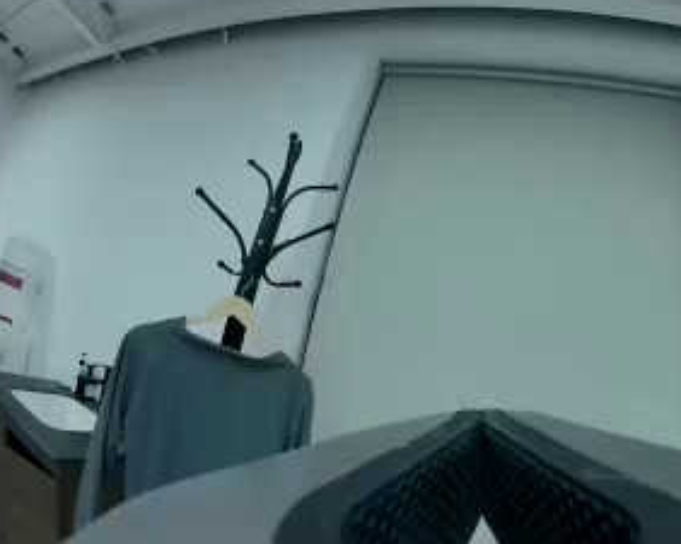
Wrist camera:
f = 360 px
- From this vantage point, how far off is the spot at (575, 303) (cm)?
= 108.2
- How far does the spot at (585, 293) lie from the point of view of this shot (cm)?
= 107.4
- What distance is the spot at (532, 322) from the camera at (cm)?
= 113.1
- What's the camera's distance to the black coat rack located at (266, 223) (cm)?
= 103.6
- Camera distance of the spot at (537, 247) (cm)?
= 119.1
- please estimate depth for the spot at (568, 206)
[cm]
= 117.7
